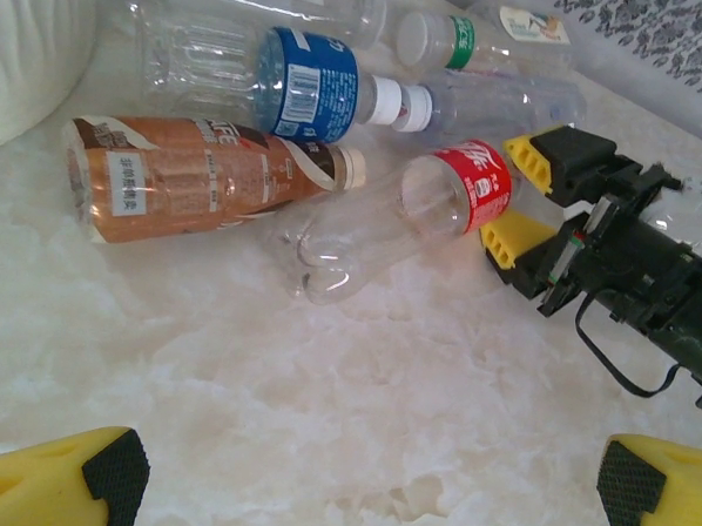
Input: Sorting the blue label at (317, 112) and the red label at (481, 169) by pixel x in descending order, which comes first, the red label at (481, 169) or the blue label at (317, 112)?
A. the red label B. the blue label
Output: A
Input: For an observer opposite the camera and looking at it, does the blue label at (317, 112) appear to the left of the red label at (481, 169)?
A. no B. yes
Output: A
